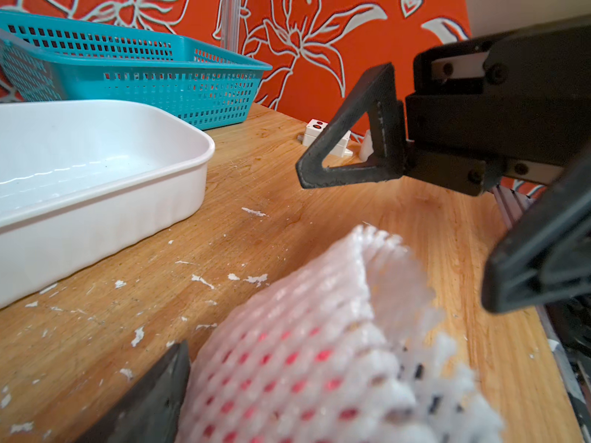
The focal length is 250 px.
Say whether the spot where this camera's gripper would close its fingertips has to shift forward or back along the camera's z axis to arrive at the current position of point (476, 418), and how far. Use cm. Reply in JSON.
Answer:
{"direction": "back", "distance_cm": 3.0}

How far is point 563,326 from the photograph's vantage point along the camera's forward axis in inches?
9.43

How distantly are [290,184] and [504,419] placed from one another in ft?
0.929

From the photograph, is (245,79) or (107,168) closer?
(107,168)

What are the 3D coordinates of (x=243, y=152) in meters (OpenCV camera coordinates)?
(-0.083, -0.104, 0.393)

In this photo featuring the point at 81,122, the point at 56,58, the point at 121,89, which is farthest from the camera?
the point at 121,89

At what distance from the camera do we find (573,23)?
0.085 meters

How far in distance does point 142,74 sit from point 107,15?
0.313 metres

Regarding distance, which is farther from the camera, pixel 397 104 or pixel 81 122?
pixel 81 122

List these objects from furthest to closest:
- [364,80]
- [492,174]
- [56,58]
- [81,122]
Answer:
[81,122], [56,58], [364,80], [492,174]

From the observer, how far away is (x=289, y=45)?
2.088 feet

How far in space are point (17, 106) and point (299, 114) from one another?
0.585m

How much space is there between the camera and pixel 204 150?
236mm

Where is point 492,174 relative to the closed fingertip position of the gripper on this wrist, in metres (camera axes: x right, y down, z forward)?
(0.101, -0.070, 0.030)

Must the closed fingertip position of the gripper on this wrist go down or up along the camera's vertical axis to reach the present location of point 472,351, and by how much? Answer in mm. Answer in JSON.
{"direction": "down", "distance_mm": 47}

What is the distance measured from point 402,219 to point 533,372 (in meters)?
0.183

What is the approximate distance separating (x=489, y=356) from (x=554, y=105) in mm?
183

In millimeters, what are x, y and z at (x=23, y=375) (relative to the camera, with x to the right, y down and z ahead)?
(-140, 74, 126)

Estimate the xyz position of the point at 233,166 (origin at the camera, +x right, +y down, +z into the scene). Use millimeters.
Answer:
(-88, -74, 350)

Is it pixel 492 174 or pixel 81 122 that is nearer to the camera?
pixel 492 174

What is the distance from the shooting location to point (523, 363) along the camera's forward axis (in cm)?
20.3

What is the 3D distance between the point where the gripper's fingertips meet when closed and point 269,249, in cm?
14.5

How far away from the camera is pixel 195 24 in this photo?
0.603 metres

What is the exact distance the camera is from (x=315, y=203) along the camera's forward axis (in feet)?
1.050

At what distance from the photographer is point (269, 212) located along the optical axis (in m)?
0.284

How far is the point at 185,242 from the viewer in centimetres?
22.0

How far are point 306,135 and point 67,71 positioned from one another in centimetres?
33.7
